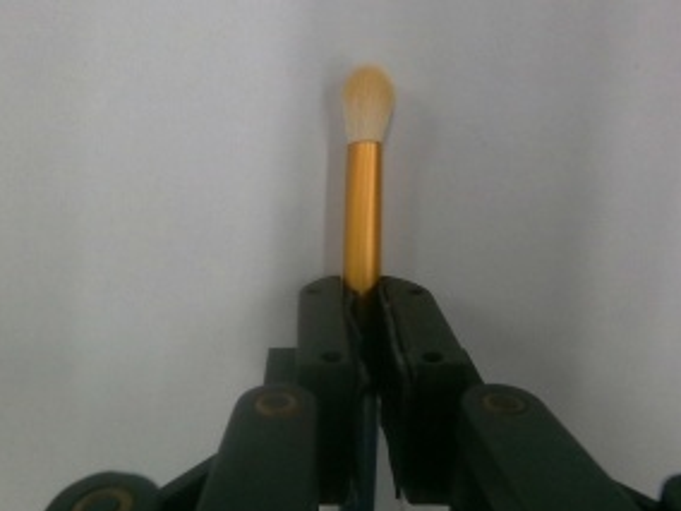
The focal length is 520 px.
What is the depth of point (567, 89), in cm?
10.4
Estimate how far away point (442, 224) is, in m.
0.10
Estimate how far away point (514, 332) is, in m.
0.11
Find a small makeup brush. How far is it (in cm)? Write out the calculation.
Location: (365, 89)
Edge pixels: (368, 65), (368, 291)
Size in pixels = 291 − 65 = 226 px
Physical size ≈ 4.3 cm
Distance from the camera = focal length × physical size / size in pixels = 520 × 4.3 / 226 = 9.9 cm
